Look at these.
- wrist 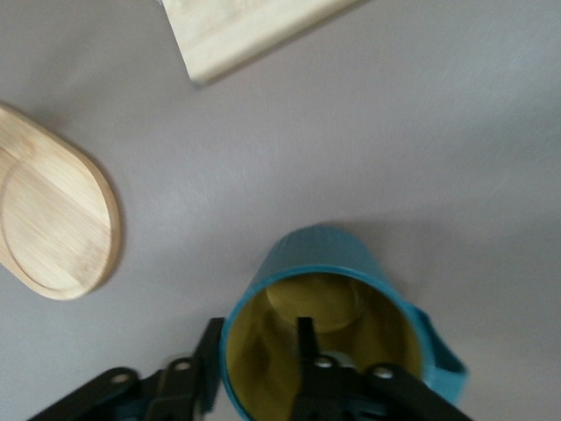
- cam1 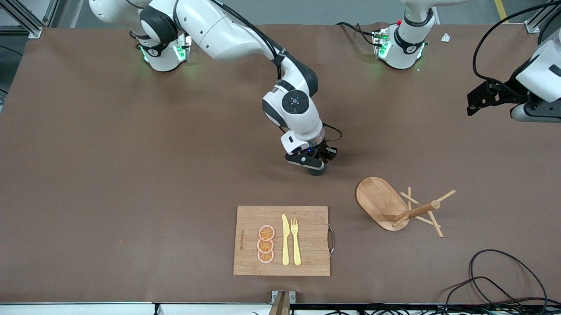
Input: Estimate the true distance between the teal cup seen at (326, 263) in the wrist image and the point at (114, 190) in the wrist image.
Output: From the teal cup seen at (326, 263) in the wrist image to the point at (114, 190) in the wrist image it is 209 millimeters.
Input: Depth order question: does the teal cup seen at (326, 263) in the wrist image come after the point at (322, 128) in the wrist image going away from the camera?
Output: No.
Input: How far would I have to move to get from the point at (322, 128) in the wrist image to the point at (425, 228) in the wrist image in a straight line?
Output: The distance of the point at (322, 128) in the wrist image from the point at (425, 228) in the wrist image is about 90 millimeters.
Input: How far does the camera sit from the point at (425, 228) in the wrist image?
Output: Relative to the camera, the point at (425, 228) in the wrist image sits at a depth of 209 millimeters.
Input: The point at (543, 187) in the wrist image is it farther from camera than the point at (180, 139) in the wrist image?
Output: No.
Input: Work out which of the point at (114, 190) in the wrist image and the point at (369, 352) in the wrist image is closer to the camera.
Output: In the comparison between the point at (114, 190) in the wrist image and the point at (369, 352) in the wrist image, the closer to the camera is the point at (369, 352) in the wrist image.
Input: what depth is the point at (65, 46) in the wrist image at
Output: The point at (65, 46) in the wrist image sits 268 millimeters from the camera.
